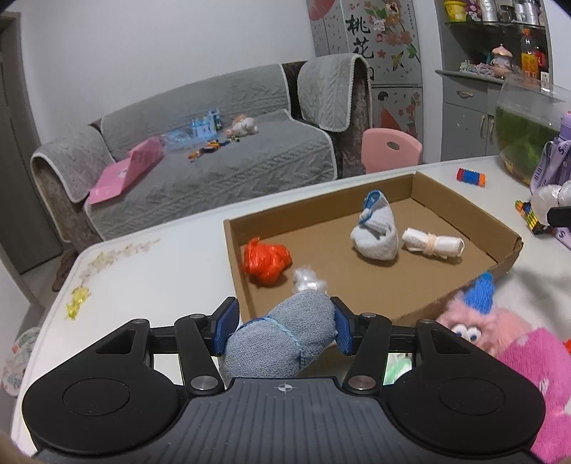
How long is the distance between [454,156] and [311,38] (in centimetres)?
116.5

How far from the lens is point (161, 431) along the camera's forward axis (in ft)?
0.13

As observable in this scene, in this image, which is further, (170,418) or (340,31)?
(340,31)

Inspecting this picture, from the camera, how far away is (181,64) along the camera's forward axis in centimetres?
127.7

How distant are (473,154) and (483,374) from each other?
1447mm

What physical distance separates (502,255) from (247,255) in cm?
32.2

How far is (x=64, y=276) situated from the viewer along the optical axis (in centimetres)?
128.1

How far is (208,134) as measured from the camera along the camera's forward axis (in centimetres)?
130.0

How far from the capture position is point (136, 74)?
4.005 feet

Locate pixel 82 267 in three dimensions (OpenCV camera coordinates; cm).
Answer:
(-39.3, 4.9, 40.8)

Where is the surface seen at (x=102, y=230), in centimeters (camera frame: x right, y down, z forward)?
(-83.0, -5.6, 101.5)

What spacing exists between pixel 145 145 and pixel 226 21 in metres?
1.00

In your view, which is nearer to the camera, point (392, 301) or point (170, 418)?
point (170, 418)

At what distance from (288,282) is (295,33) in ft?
5.69

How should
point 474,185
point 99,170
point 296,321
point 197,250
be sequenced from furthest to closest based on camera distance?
point 99,170 → point 474,185 → point 197,250 → point 296,321

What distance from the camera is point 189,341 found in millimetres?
83

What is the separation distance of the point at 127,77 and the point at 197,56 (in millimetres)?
462

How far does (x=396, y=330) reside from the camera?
9.4 centimetres

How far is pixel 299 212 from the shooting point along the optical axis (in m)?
0.38

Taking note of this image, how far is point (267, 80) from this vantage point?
1.36 m

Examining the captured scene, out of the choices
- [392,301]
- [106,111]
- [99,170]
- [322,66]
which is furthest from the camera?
[106,111]

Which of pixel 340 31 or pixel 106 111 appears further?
pixel 106 111

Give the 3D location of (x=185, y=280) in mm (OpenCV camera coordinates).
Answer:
(-135, 51, 342)
